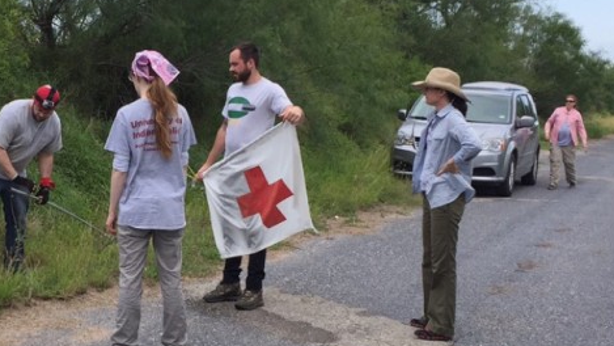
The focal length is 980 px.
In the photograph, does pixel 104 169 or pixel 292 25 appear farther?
pixel 292 25

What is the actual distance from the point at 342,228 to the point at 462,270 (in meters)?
3.07

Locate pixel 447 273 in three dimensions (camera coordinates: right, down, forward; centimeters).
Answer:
(90, 65, 658)

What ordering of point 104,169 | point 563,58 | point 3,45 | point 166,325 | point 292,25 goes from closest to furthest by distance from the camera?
point 166,325 < point 3,45 < point 104,169 < point 292,25 < point 563,58

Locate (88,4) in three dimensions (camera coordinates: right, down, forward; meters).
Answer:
(-3.05, -2.36, 13.47)

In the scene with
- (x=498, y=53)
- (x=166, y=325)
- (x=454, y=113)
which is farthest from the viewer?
(x=498, y=53)

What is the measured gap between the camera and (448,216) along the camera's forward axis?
257 inches

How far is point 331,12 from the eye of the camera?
1769cm

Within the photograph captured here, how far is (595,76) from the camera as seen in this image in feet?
202

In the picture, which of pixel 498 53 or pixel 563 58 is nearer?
pixel 498 53

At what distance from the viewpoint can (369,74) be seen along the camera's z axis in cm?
2178

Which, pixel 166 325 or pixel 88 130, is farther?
pixel 88 130

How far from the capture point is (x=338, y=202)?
539 inches

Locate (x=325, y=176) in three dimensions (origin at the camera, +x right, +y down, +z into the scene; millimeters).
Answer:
(275, 51, 15639)

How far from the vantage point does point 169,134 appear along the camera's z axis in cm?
554

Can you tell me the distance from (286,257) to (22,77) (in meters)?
4.20

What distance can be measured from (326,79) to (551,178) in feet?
15.0

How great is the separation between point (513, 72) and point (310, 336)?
1487 inches

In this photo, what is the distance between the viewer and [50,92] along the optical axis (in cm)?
725

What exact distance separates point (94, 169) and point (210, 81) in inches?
145

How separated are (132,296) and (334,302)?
248cm

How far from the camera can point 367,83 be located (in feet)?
69.5

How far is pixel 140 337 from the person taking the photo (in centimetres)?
623
